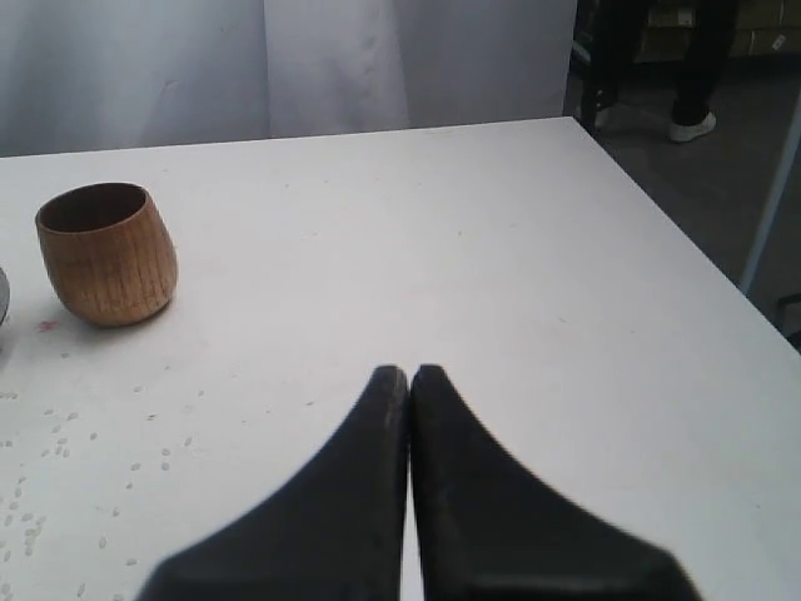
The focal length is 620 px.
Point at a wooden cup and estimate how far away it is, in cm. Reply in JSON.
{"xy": [104, 238], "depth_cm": 37.9}
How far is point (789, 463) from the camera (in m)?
0.323
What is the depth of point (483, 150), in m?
0.652
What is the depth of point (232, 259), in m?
0.481
